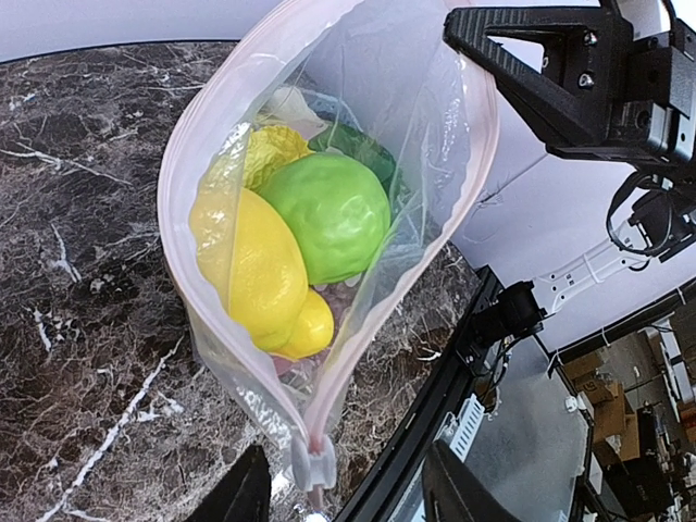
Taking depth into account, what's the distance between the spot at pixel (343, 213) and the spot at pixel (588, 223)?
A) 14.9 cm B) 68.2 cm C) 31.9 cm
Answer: B)
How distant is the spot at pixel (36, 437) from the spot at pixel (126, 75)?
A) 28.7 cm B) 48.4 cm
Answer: B)
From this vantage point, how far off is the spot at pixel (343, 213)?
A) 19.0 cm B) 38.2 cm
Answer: A)
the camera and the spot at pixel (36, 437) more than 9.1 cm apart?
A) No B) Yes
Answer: B)
